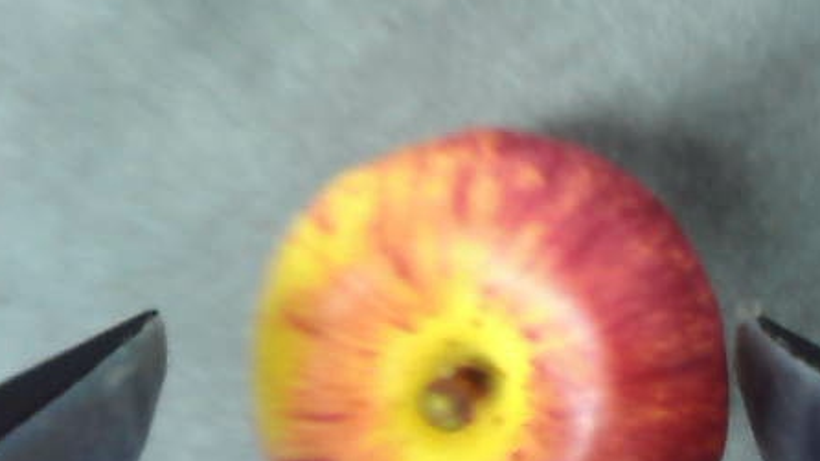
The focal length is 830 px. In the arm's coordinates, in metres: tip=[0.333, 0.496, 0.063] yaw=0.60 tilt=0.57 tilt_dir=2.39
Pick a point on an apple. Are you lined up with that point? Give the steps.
Apple: pixel (489, 360)
Where the gripper would land: (460, 333)
Offset right in the image: about 0.009 m
Offset up in the image: about -0.003 m
Image right, in the arm's axes = (cos(yaw), sin(yaw)) = (cos(0.60), sin(0.60)) = (0.825, 0.565)
Image up, in the arm's axes = (-sin(yaw), cos(yaw)) = (-0.565, 0.825)
Move = offset right * image right + offset up * image up = 0.009 * (0.825, 0.565) + (-0.003) * (-0.565, 0.825) = (0.009, 0.003) m
New position = tip + move = (0.333, 0.496) + (0.009, 0.003) = (0.342, 0.499) m
Length of the move = sqrt(0.009^2 + 0.003^2) = 0.009 m
Lined up (within 0.02 m)? 0.009 < 0.02, so yes
